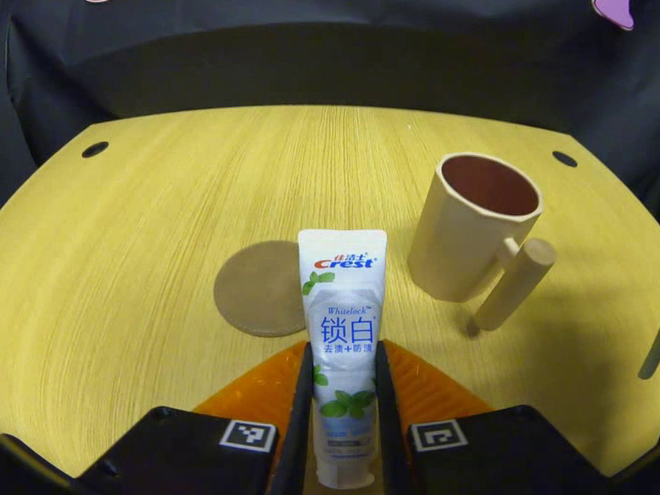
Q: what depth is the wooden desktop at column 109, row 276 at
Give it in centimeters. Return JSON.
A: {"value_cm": 20.9}
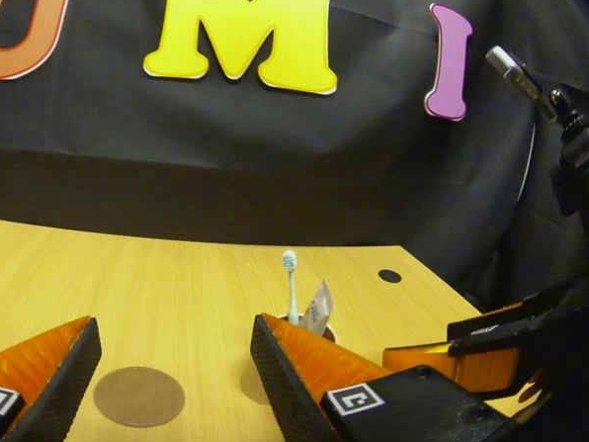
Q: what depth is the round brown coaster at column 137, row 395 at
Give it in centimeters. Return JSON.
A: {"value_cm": 23.1}
